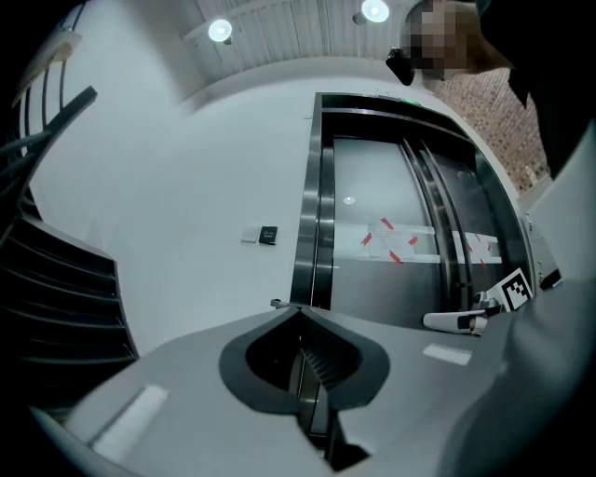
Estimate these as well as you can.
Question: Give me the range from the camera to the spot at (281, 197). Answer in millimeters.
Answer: Estimated at 757 millimeters.

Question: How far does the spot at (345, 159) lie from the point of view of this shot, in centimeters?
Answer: 105.3 centimeters from the camera.

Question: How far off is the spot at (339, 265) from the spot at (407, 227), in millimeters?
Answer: It's about 521 millimeters.

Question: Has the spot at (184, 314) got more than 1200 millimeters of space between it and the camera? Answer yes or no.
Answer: no

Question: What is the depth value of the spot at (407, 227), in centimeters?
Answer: I'd say 77.3 centimeters.

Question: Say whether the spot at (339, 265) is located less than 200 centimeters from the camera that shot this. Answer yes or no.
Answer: yes

